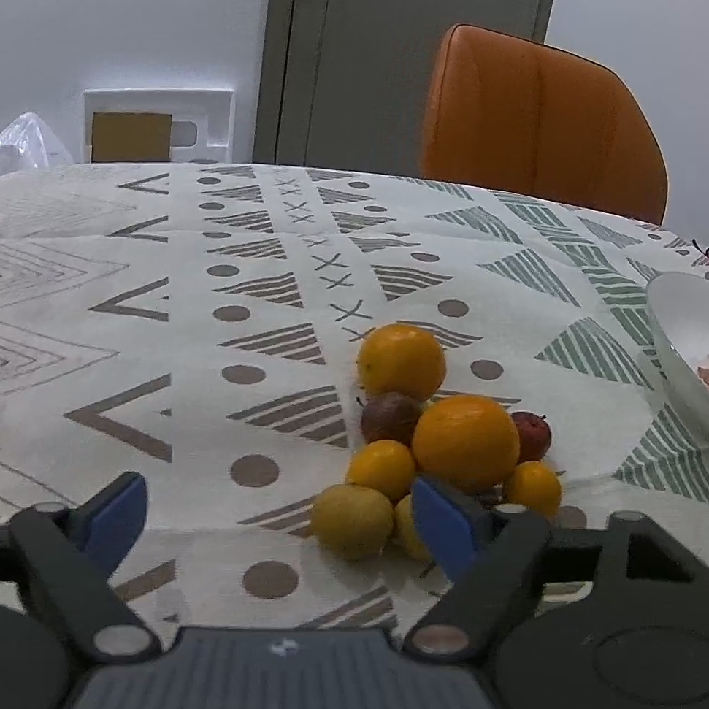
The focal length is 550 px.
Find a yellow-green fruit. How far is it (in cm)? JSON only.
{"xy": [351, 519], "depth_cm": 17.2}
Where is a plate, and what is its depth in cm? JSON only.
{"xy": [699, 317], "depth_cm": 30.9}
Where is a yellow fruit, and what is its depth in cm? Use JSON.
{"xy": [464, 443], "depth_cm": 18.5}
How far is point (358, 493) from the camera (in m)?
0.18
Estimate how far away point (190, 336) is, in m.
0.26
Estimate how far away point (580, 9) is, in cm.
119.7
